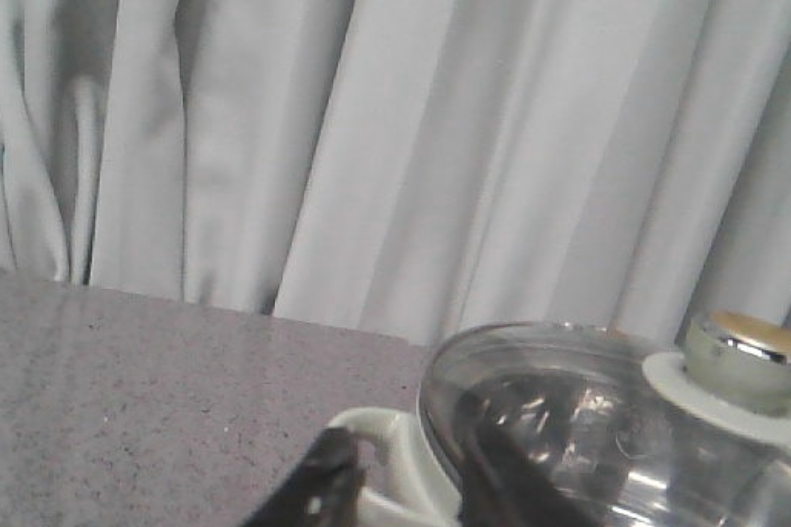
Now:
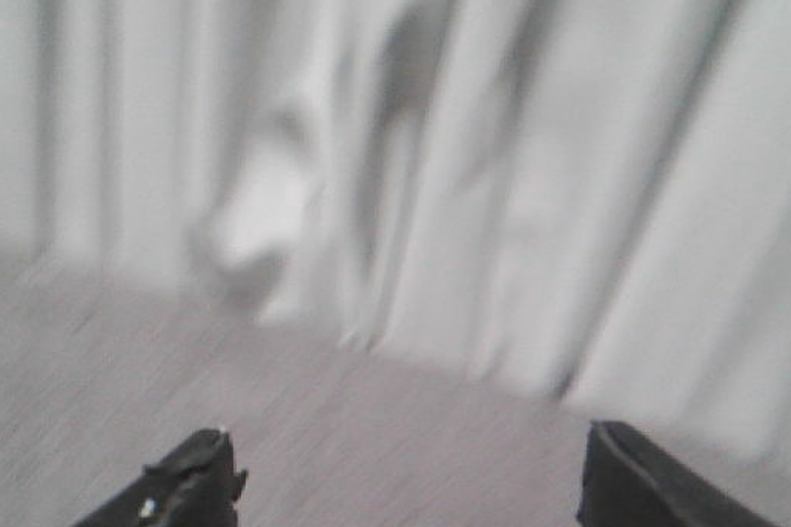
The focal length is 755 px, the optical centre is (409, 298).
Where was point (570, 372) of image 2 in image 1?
[266, 296]
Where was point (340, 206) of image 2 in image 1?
[29, 162]
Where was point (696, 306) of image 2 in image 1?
[356, 229]
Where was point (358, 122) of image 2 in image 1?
[38, 81]
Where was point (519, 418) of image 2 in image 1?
[222, 336]
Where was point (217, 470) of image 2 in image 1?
on the gripper
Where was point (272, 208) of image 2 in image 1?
out of view
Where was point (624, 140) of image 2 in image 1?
[282, 94]
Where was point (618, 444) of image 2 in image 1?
on the gripper
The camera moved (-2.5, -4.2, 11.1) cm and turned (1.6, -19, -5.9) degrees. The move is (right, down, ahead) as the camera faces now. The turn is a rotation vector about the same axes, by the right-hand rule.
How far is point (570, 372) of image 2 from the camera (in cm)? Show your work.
In image 1: (266, 296)
Lens distortion: small
Without the rotation = (266, 296) rotated by (-1.6, 19, 5.9) degrees = (518, 316)
Disparity in y = 316 − 372 = -56 px
Pixels from centre = 316 − 298 = 18 px
Depth = (focal length × move down − pixels from centre × move ahead) ÷ disparity = (755 × (-4.2) − 18 × 11.1) ÷ (-56) = (-3171 − 199.8) ÷ (-56) = -3370.8 ÷ (-56) = 60.2 cm
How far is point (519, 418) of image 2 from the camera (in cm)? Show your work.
In image 1: (222, 336)
Lens distortion: small
Without the rotation = (222, 336) rotated by (-1.6, 19, 5.9) degrees = (472, 350)
Disparity in y = 350 − 418 = -68 px
Pixels from centre = 350 − 298 = 52 px
Depth = (focal length × move down − pixels from centre × move ahead) ÷ disparity = (755 × (-4.2) − 52 × 11.1) ÷ (-68) = (-3171 − 577.2) ÷ (-68) = -3748.2 ÷ (-68) = 55.1 cm
